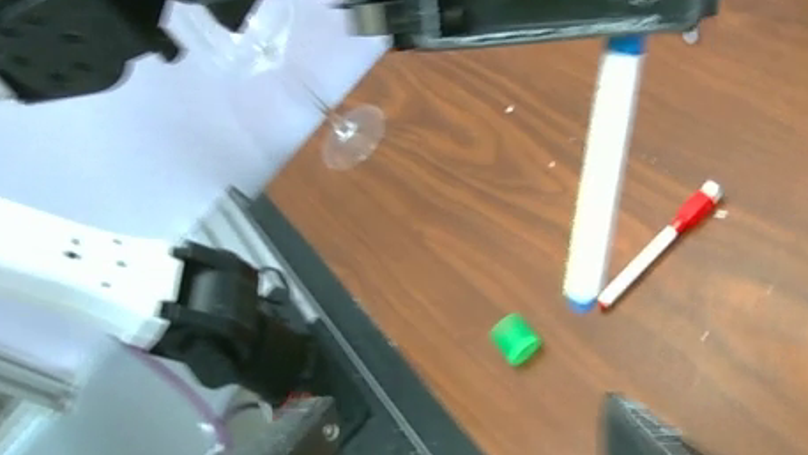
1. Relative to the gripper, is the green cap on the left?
No
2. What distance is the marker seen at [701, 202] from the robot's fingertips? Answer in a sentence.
I estimate 362mm.
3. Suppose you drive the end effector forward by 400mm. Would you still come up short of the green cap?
No
